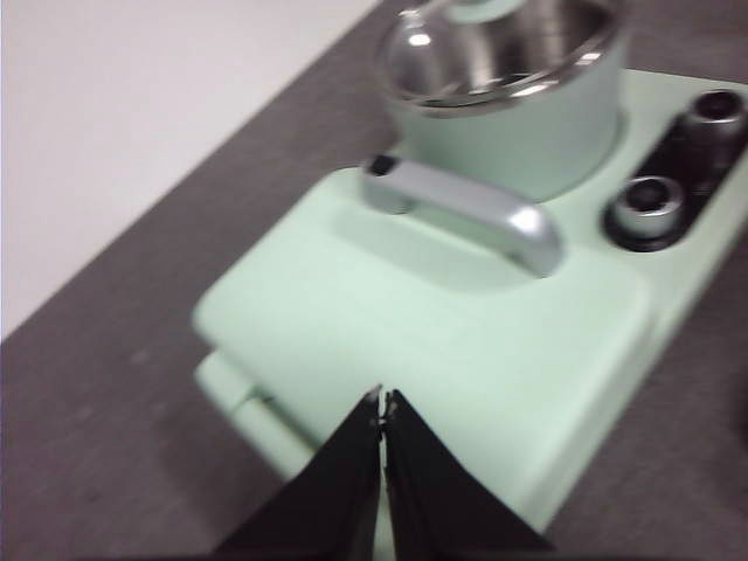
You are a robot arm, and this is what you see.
From the wrist camera's view, if the gripper slides left, is it moving toward or away from the steamer? Answer in JSON. -> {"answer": "away from"}
To push the steamer off the farther of the photo's left and right edges, which side of it do I poke, left or right? Answer in JSON. -> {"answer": "right"}
